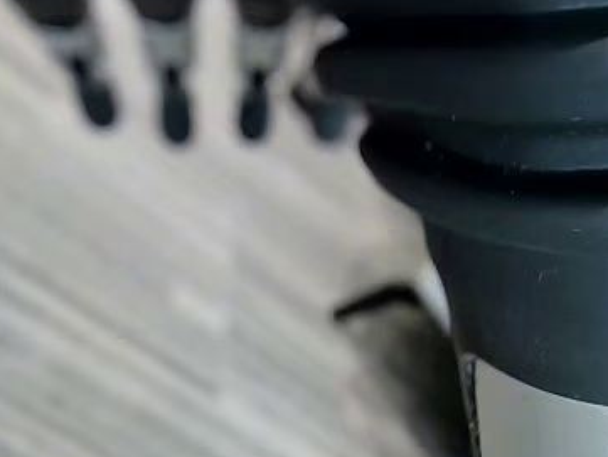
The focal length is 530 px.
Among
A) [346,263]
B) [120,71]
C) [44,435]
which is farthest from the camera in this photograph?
[346,263]

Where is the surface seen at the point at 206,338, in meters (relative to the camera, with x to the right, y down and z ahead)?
(-0.073, 0.081, 0.383)

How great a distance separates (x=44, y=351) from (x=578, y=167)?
28.1 centimetres

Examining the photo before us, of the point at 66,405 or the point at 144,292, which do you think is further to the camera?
the point at 144,292

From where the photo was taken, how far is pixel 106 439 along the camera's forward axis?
0.914 ft

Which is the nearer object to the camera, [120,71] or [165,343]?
[165,343]

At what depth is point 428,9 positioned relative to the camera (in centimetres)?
6.7

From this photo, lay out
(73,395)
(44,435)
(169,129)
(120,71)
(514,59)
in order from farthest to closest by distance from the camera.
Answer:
(120,71), (73,395), (44,435), (169,129), (514,59)

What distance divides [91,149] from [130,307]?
14.1 cm

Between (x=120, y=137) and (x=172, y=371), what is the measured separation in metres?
0.210

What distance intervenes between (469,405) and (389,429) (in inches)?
16.18

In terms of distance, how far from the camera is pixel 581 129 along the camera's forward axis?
2.69 inches

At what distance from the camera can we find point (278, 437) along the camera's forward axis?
0.384m

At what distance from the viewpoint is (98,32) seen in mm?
124

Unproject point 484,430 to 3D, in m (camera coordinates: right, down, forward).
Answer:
(0.037, 0.042, 0.116)

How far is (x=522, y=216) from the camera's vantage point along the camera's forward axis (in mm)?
76

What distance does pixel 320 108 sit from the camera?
0.173 metres

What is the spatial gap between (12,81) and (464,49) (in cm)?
39.8

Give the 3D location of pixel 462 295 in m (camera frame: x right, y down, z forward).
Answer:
(0.029, 0.013, 0.102)

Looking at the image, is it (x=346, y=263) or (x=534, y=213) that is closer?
(x=534, y=213)

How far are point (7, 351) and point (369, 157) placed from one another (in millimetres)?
250

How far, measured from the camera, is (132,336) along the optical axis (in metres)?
0.330

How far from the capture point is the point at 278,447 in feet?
1.241
